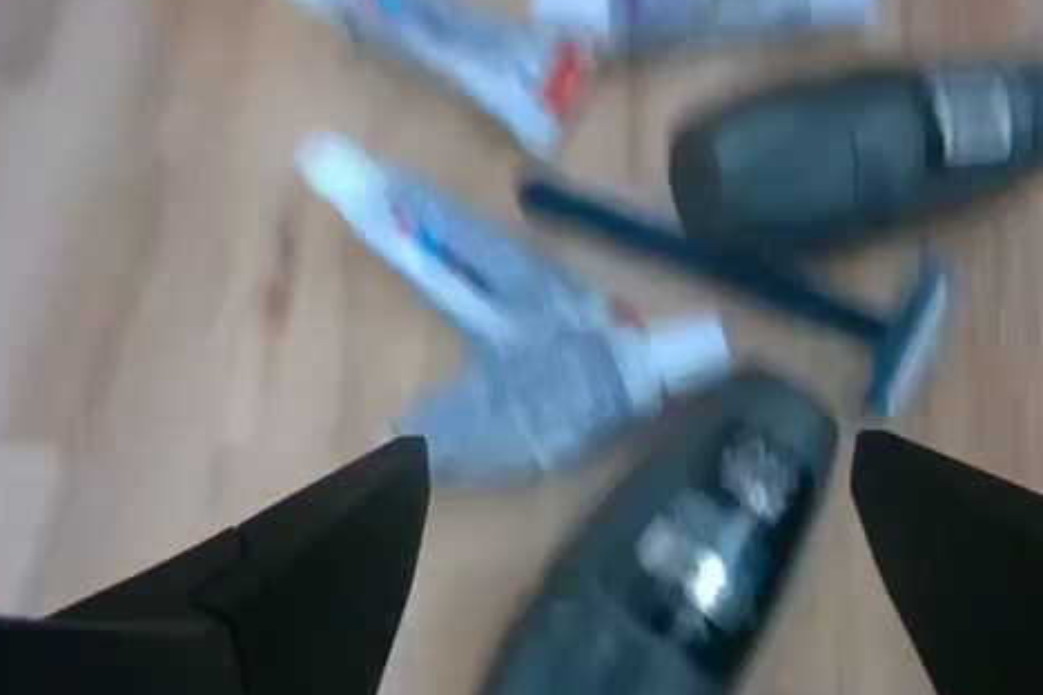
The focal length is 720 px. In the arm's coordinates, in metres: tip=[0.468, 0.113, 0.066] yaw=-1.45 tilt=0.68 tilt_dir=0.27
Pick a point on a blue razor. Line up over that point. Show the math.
Blue razor: at (758, 286)
Spot straight below the gripper: (657, 480)
Gap right in the picture ≈ 0.028 m
Gap up in the picture ≈ 0.054 m
Picture right, in the arm's axes = (cos(yaw), sin(yaw)) = (cos(-1.45), sin(-1.45)) = (0.121, -0.993)
Picture up, in the arm's axes = (-sin(yaw), cos(yaw)) = (0.993, 0.121)
Move = gap right × picture right + gap up × picture up = 0.028 × (0.121, -0.993) + 0.054 × (0.993, 0.121) = (0.057, -0.021) m
New position = tip + move = (0.468, 0.113) + (0.057, -0.021) = (0.525, 0.092) m
Distance to move = √(0.057² + (-0.021)²) = 0.061 m
Lined up before moving (within 0.02 m)? 0.061 ≥ 0.02, so no
